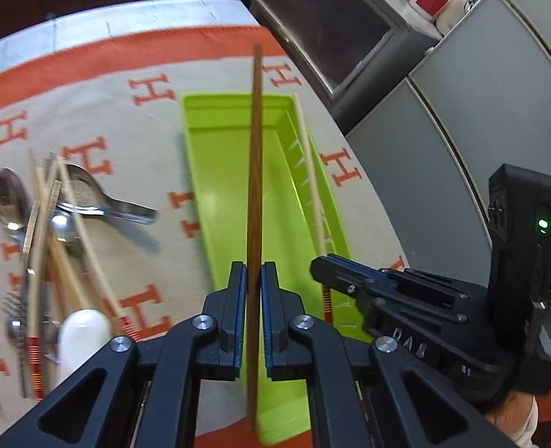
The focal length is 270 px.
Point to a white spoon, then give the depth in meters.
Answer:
(80, 336), 0.148 meters

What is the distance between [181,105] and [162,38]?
171 mm

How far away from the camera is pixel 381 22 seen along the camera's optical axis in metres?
0.47

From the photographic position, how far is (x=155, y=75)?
251 millimetres

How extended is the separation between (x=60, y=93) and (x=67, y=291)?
21.4 cm

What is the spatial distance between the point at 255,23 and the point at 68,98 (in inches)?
12.45

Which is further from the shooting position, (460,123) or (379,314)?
(460,123)

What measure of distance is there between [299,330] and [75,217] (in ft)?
0.66

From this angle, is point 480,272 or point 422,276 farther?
point 480,272

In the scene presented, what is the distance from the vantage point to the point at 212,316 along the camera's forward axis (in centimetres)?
8.1

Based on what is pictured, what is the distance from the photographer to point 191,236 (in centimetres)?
22.4

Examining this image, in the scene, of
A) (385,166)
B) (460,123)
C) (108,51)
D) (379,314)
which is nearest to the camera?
(379,314)

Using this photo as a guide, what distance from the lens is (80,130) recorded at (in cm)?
20.2

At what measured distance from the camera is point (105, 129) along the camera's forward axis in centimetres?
21.4

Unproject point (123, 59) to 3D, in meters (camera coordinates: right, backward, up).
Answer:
(-0.181, -0.240, 0.195)

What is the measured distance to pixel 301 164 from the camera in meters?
0.26

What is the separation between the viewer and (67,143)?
0.19 m

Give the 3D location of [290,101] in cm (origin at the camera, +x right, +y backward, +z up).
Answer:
(1.7, -25.5, 12.5)
